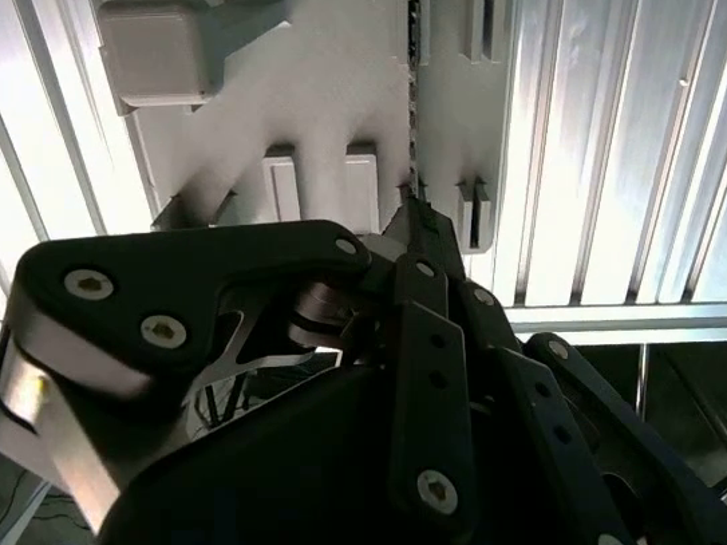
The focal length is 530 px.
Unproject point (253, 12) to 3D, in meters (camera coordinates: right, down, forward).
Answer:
(-0.045, -0.106, 0.216)

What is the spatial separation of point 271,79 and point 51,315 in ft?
0.806

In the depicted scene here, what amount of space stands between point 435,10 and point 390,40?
28 millimetres

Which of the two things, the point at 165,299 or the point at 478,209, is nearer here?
the point at 165,299

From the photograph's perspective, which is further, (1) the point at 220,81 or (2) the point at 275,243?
(1) the point at 220,81

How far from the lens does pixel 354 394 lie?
0.086 meters

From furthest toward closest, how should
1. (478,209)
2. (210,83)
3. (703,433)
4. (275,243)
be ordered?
(703,433), (478,209), (210,83), (275,243)

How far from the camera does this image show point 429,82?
0.947ft

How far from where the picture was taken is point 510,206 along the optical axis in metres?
0.333

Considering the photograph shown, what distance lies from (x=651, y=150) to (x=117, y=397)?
12.86 inches

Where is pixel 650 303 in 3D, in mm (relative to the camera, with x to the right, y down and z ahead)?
(205, 22, 369)

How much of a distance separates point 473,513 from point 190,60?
0.142 metres

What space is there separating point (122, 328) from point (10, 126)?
313 mm

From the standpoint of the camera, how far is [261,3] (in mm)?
248

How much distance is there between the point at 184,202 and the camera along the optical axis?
0.333 m

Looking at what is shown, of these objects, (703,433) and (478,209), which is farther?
(703,433)

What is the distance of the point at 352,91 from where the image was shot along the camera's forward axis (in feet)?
0.960

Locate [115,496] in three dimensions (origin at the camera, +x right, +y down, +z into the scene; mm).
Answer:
(-31, 28, 67)

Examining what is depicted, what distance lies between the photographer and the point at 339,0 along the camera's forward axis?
0.884 ft

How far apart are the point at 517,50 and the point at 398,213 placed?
171mm

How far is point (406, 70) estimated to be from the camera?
28.6 centimetres

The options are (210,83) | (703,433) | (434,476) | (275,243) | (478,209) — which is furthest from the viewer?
(703,433)

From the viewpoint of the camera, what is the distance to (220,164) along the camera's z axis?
12.52 inches
